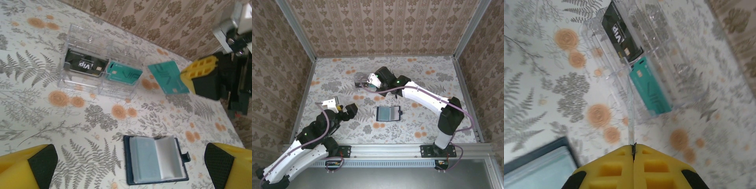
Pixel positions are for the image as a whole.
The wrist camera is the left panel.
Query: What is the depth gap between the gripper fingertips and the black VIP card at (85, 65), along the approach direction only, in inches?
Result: 10.8 inches
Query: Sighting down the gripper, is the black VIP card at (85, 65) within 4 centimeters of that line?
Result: No
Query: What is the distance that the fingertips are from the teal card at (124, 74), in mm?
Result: 319 millimeters
